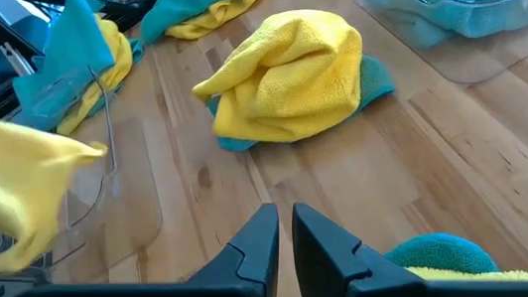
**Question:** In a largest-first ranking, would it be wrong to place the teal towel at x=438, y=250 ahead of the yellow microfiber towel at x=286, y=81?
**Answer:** Yes.

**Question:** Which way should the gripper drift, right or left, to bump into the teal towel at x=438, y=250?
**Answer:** Right.

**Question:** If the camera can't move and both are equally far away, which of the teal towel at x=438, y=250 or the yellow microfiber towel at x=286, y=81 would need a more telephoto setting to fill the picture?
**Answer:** The teal towel.

